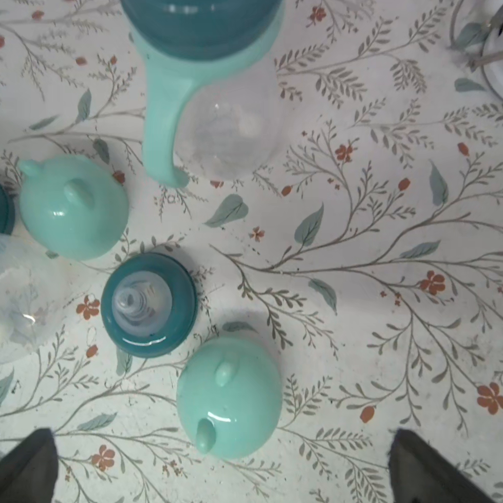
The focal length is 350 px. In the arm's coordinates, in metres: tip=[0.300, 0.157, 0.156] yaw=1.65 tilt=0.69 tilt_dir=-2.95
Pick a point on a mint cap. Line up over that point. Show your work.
Mint cap: at (229, 395)
Going straight down, the gripper lands at: (241, 397)
Offset right in the picture ≈ -0.007 m
Offset up in the picture ≈ 0.001 m
Picture right, in the arm's axes = (cos(yaw), sin(yaw)) = (cos(1.65), sin(1.65)) = (-0.079, 0.997)
Picture up, in the arm's axes = (-sin(yaw), cos(yaw)) = (-0.997, -0.079)
Move = offset right × picture right + offset up × picture up = -0.007 × (-0.079, 0.997) + 0.001 × (-0.997, -0.079) = (0.000, -0.007) m
Goal = tip + move = (0.300, 0.157) + (0.000, -0.007) = (0.300, 0.150) m
Length of the move = √(0.000² + (-0.007)²) = 0.007 m
Lined up before the move (within 0.02 m)? 0.007 < 0.02, so yes
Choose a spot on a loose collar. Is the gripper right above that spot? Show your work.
Loose collar: at (149, 302)
Going straight down, the gripper lands at: (241, 397)
Offset right in the picture ≈ -0.061 m
Offset up in the picture ≈ 0.050 m
Picture right, in the arm's axes = (cos(yaw), sin(yaw)) = (cos(1.65), sin(1.65)) = (-0.079, 0.997)
Picture up, in the arm's axes = (-sin(yaw), cos(yaw)) = (-0.997, -0.079)
Move = offset right × picture right + offset up × picture up = -0.061 × (-0.079, 0.997) + 0.050 × (-0.997, -0.079) = (-0.045, -0.065) m
Goal = tip + move = (0.300, 0.157) + (-0.045, -0.065) = (0.255, 0.092) m
Length of the move = √((-0.045)² + (-0.065)²) = 0.079 m
Lined up (within 0.02 m)? 0.079 ≥ 0.02, so no
